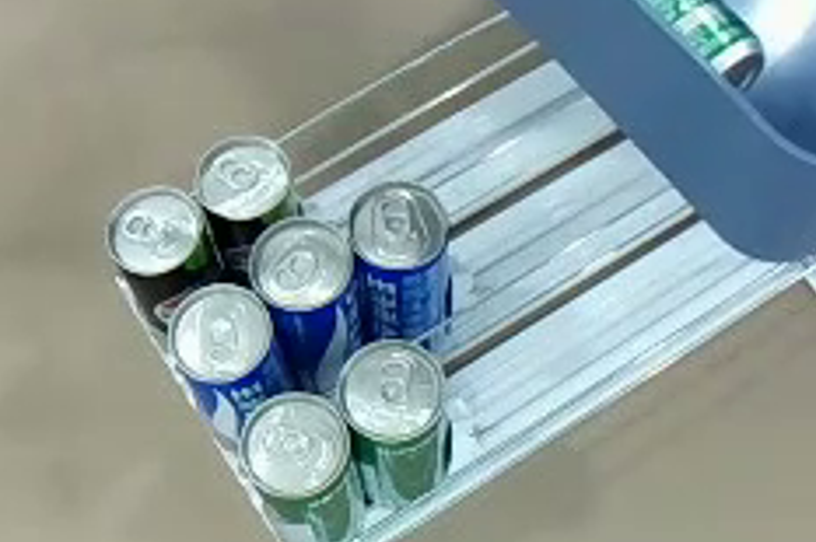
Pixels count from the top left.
[request] Quick check: width of the green can near (393, 386)? Tell me briefly.
[reply] 4.5 cm, roughly.
